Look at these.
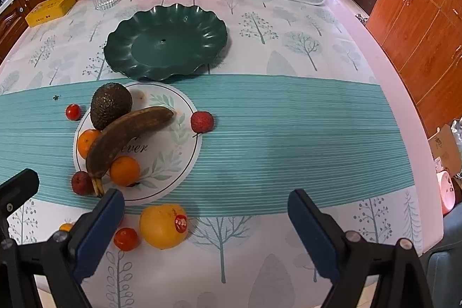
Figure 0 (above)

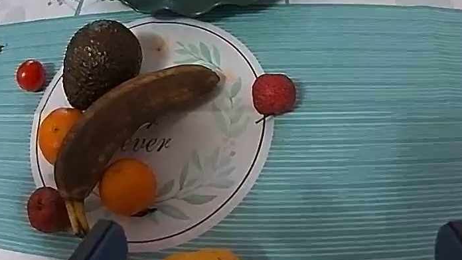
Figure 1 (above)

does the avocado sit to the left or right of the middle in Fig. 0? left
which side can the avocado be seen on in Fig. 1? left
